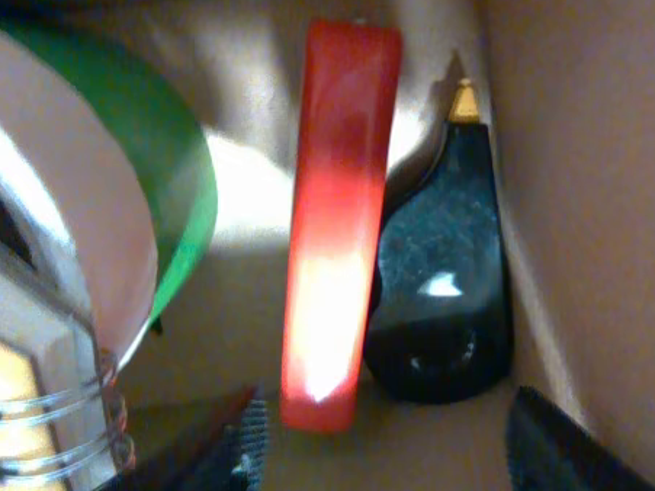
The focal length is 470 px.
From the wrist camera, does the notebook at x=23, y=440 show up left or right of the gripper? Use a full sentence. To grasp the notebook at x=23, y=440, the jaws have to slide left.
